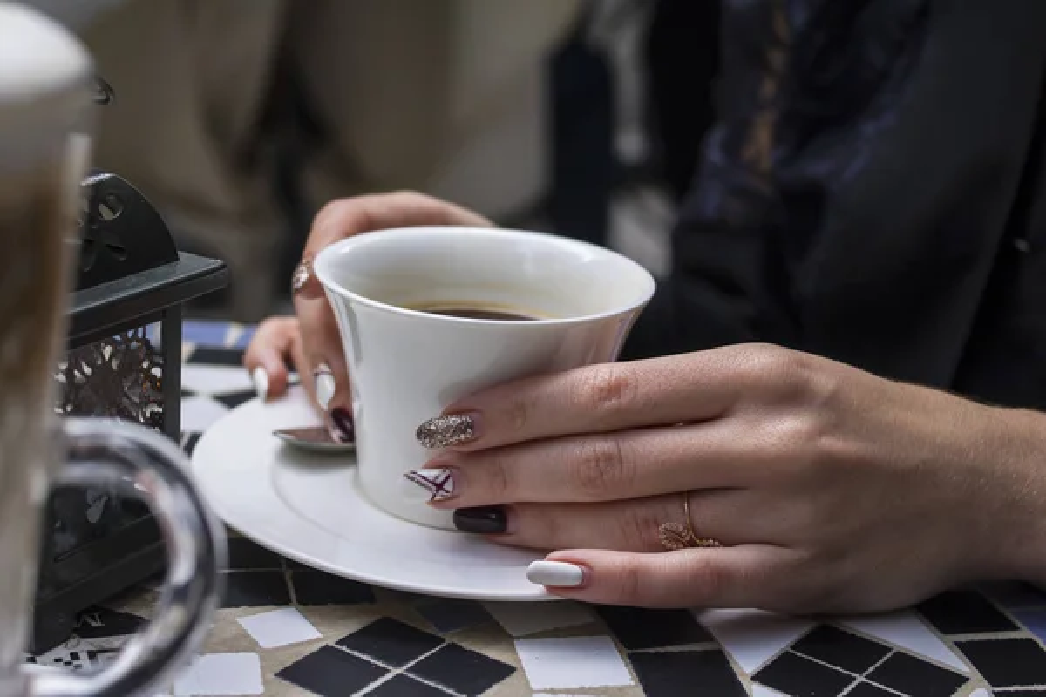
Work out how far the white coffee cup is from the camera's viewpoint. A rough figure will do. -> About 52 cm.
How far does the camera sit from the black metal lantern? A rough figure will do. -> About 50 cm.
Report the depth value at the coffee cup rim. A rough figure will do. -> About 60 cm.
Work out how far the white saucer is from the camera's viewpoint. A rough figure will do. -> About 55 cm.
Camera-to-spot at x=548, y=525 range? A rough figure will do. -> About 54 cm.
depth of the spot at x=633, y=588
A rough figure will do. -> About 52 cm.
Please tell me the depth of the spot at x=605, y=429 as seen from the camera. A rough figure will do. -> About 53 cm.
